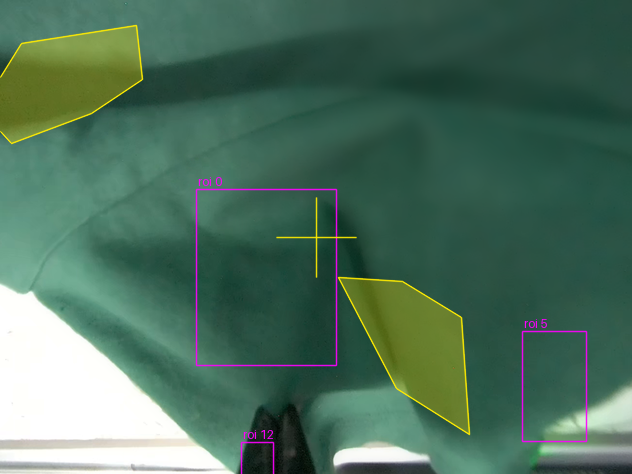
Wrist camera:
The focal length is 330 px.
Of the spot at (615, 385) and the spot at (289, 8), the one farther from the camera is the spot at (615, 385).
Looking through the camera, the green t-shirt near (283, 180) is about 10.1 cm away.
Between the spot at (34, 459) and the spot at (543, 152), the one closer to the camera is the spot at (543, 152).
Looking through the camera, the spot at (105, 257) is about 10.6 cm away.
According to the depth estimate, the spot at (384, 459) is 16.0 cm from the camera.
